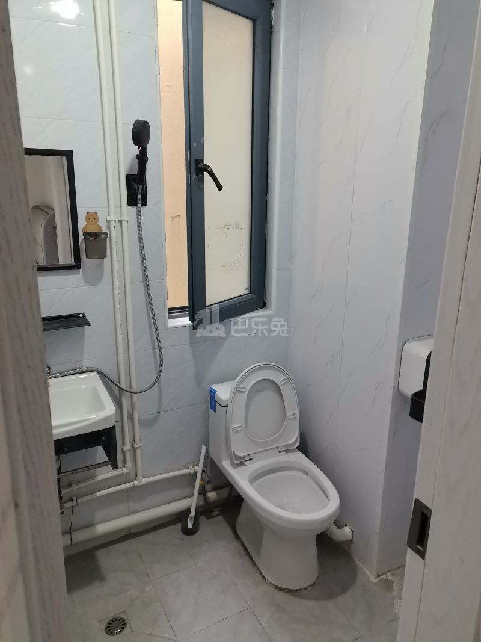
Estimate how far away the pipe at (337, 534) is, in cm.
221.7
